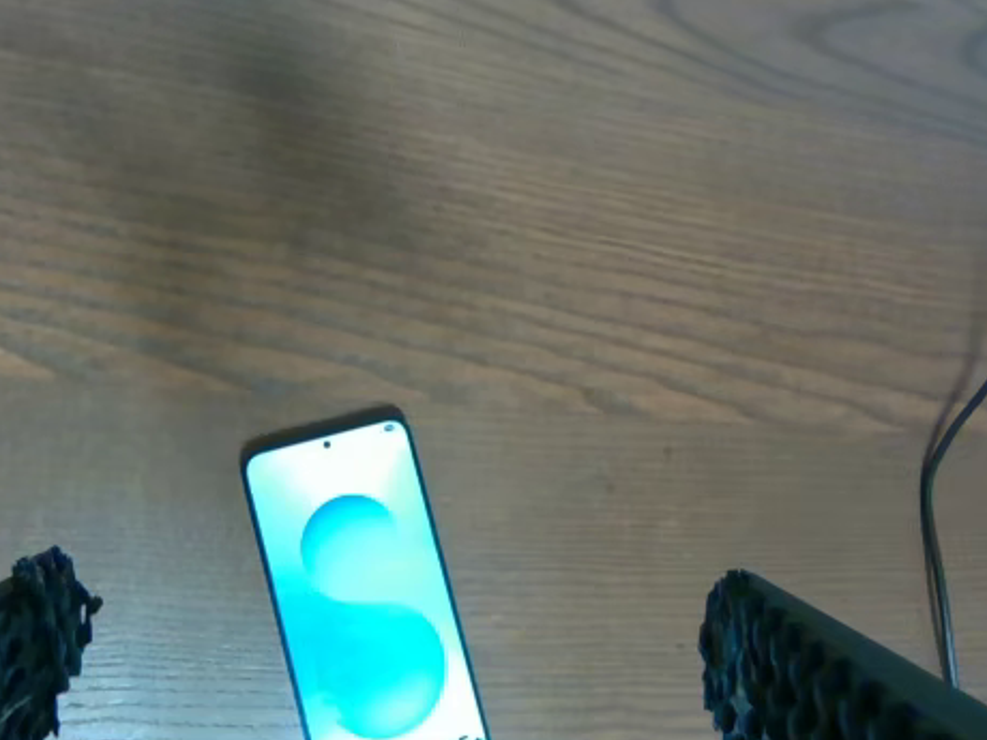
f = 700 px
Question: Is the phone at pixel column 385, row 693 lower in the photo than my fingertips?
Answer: yes

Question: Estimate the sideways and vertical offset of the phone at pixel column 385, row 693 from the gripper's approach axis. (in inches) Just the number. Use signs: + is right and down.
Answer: [-0.1, 7.0]

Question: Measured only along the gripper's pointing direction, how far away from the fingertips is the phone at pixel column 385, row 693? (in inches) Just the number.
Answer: 5.1

